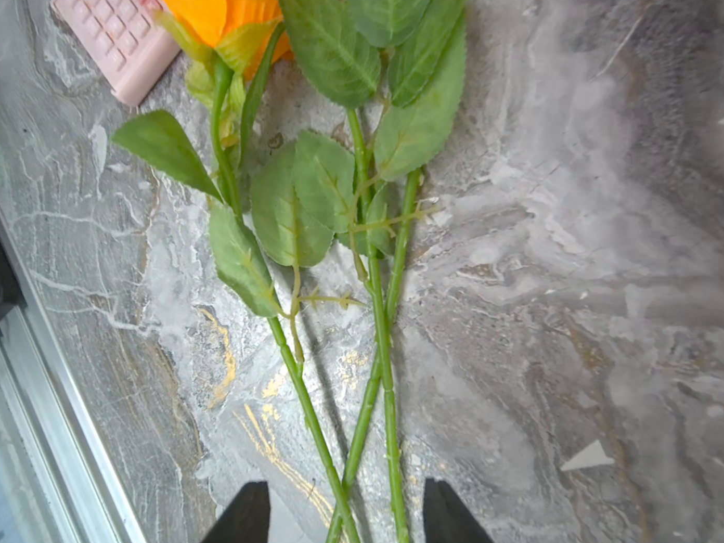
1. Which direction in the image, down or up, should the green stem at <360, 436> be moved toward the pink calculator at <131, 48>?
up
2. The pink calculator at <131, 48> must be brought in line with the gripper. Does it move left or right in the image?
right
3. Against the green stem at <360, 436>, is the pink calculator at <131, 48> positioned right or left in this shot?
left
